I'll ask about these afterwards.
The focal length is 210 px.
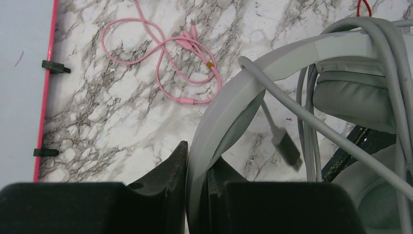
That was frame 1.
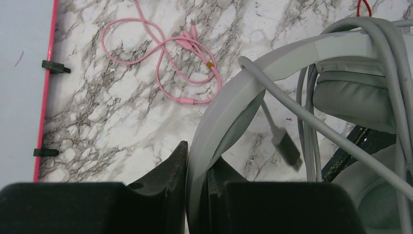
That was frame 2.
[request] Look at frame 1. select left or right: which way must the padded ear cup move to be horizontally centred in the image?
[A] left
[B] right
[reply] A
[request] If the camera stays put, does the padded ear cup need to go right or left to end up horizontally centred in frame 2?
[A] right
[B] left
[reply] B
